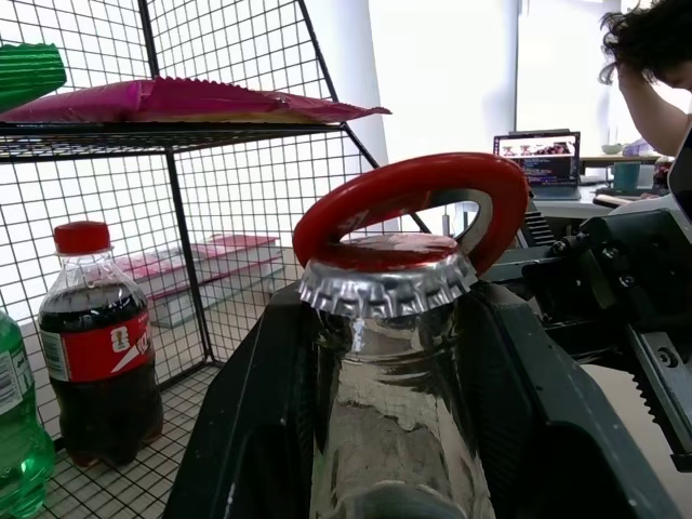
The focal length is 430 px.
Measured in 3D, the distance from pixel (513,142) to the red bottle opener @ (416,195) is 171.7 cm.
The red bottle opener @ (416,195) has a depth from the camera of 6.6 cm.
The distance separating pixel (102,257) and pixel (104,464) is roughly 14.0 cm.
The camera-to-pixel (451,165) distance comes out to 6.4 cm.
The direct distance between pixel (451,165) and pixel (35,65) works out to 11.7 cm.
